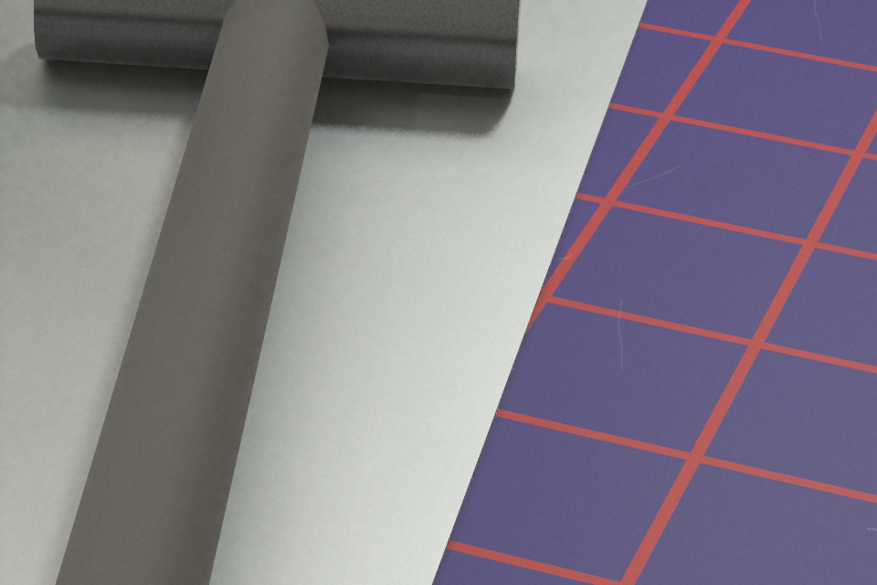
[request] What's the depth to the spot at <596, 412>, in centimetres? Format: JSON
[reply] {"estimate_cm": 57.2}
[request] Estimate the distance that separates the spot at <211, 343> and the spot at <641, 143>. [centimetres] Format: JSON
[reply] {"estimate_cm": 16.3}
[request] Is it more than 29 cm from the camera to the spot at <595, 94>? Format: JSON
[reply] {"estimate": true}
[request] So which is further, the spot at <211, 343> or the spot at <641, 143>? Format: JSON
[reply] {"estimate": "spot at <641, 143>"}
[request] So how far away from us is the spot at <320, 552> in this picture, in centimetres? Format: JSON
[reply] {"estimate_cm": 52.6}
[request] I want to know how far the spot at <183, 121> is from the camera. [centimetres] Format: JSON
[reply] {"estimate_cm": 66.9}
